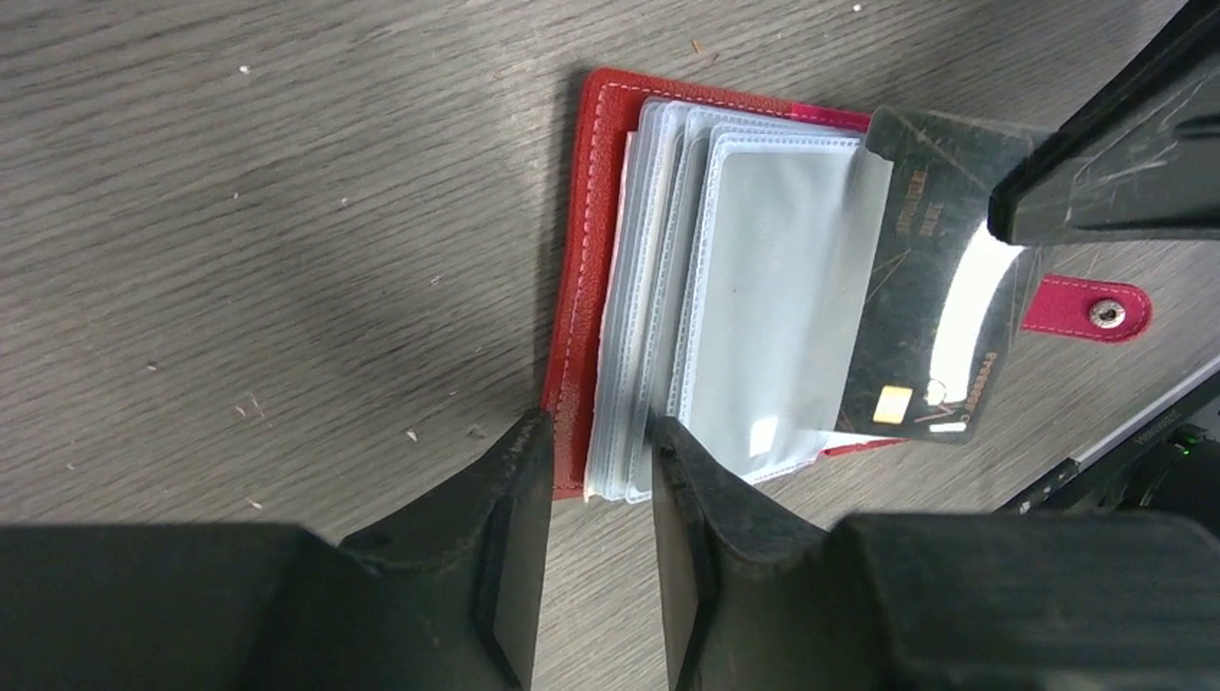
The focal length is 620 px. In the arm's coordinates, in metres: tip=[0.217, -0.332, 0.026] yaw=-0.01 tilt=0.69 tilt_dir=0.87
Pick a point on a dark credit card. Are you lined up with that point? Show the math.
Dark credit card: pixel (954, 279)
Going straight down, the gripper lands at: (598, 423)
Offset right in the image ≈ 0.089 m
Offset up in the image ≈ 0.031 m
Image right, in the arm's axes = (cos(yaw), sin(yaw)) = (cos(-0.01), sin(-0.01)) = (1.000, -0.010)
Image up, in the arm's axes = (-sin(yaw), cos(yaw)) = (0.010, 1.000)
Move = offset right × image right + offset up × image up = 0.089 × (1.000, -0.010) + 0.031 × (0.010, 1.000) = (0.089, 0.030) m
Goal = tip + move = (0.217, -0.332) + (0.089, 0.030) = (0.306, -0.302) m
Length of the move = √(0.089² + 0.030²) = 0.094 m
Lined up (within 0.02 m)? 0.094 ≥ 0.02, so no
